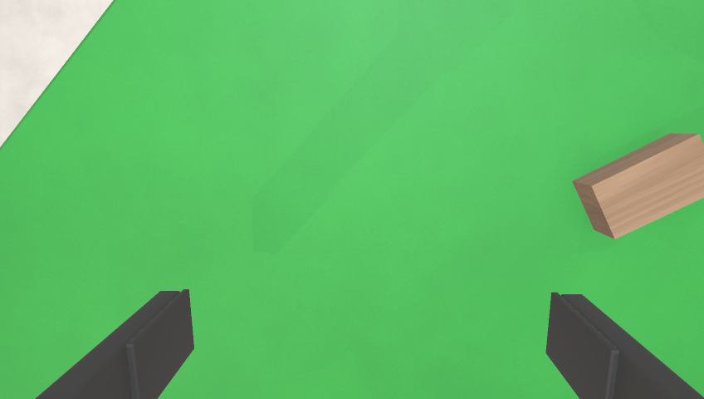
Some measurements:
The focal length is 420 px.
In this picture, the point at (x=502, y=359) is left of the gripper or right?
right
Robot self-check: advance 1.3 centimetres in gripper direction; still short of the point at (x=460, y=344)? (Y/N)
Y
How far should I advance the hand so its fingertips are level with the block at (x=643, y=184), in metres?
0.020 metres
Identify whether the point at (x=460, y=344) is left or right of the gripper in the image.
right
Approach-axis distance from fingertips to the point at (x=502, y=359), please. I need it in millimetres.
30 millimetres
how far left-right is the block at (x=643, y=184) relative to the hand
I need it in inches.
3.4 inches right
